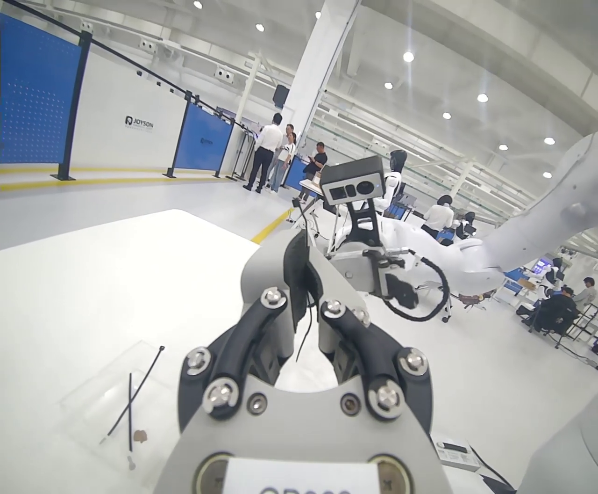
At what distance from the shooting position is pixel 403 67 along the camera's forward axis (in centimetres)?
427.1

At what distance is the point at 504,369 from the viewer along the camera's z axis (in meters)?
2.006

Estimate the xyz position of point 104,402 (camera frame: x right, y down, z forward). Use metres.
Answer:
(-0.207, 0.161, 0.214)

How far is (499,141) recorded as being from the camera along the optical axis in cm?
464.0

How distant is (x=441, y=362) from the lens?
69.69 inches

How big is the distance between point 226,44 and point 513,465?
678.8 centimetres

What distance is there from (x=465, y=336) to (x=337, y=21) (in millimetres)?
4665

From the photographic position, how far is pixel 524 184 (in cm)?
467.3

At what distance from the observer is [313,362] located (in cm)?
38.8

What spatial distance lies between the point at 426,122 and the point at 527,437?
5.595 meters

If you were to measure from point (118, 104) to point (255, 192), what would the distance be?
278.6 centimetres

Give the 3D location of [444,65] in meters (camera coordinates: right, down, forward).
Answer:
(2.719, -3.532, 4.063)

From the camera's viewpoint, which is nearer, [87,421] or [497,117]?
[87,421]

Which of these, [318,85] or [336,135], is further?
[336,135]

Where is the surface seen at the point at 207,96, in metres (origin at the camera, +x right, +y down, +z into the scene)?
(-2.111, -3.292, 4.746)

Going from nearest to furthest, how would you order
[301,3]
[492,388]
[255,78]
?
[492,388]
[301,3]
[255,78]

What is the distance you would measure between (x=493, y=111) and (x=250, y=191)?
5337 millimetres

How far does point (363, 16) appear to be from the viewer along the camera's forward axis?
365.8cm

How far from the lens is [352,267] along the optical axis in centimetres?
22.8

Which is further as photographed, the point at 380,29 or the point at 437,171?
the point at 437,171

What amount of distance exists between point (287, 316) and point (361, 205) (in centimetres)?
22.4

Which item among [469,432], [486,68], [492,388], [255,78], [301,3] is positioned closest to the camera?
[469,432]

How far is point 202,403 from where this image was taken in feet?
0.208
